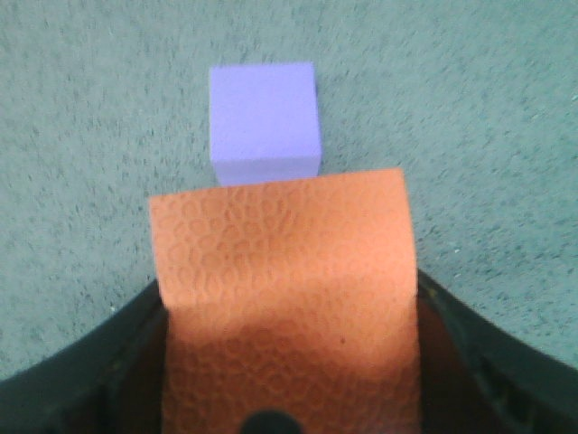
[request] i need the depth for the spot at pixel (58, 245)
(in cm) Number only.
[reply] 28.3
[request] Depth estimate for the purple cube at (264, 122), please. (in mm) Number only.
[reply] 243
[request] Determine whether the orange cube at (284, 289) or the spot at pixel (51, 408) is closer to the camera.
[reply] spot at pixel (51, 408)
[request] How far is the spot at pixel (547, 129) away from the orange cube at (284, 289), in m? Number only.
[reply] 0.283
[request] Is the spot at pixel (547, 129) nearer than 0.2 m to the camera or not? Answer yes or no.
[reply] no
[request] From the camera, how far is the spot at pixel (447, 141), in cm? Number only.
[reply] 30.6
